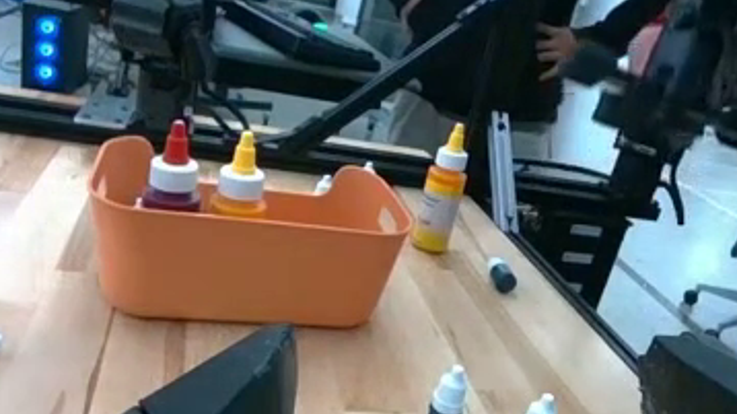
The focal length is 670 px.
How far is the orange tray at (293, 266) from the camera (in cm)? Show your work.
Physical span ~ 18.9 cm
Edges: (92, 220), (394, 262)
Span in pixels = sqrt((394 - 92)**2 + (262 - 220)**2) = 305 px
Distance from the camera = focal length * physical span / span in pixels = 670 * 18.9 / 305 = 41.5 cm
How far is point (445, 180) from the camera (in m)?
0.633
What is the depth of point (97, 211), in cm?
39.2
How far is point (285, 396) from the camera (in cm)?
9.5
